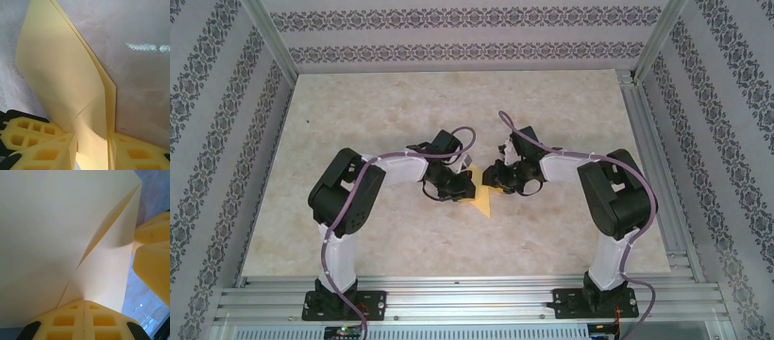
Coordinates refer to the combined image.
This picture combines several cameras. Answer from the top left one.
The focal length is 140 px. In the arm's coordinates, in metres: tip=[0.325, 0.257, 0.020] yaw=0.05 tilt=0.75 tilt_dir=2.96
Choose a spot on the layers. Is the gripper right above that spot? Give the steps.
Layers: at (61, 78)
Where the gripper would land: (101, 133)
Gap right in the picture ≈ -0.042 m
Gap up in the picture ≈ 0.033 m
Picture right, in the arm's axes = (cos(yaw), sin(yaw)) = (cos(0.05), sin(0.05)) = (0.999, 0.050)
Picture up, in the arm's axes = (-sin(yaw), cos(yaw)) = (-0.050, 0.999)
Move = gap right × picture right + gap up × picture up = -0.042 × (0.999, 0.050) + 0.033 × (-0.050, 0.999) = (-0.044, 0.031) m
New position = tip + move = (0.325, 0.257) + (-0.044, 0.031) = (0.281, 0.288) m
Length of the move = √((-0.044)² + 0.031²) = 0.054 m
Lined up (within 0.02 m)? 0.054 ≥ 0.02, so no
